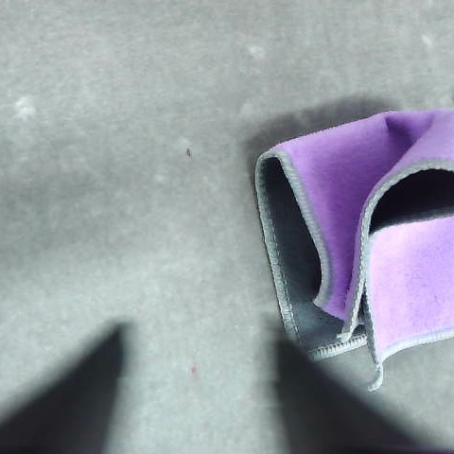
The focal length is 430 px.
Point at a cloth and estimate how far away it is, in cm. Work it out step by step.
Position in the image: (377, 288)
Edges: (363, 119), (405, 347)
Span in pixels = √((405 − 363)² + (347 − 119)²) = 232 px
Actual span ≈ 13.8 cm
Distance from the camera = focal length × actual span ÷ span in pixels = 430 × 13.8 ÷ 232 = 25.6 cm
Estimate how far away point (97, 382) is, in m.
0.087
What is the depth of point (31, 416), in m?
0.076
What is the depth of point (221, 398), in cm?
22.9
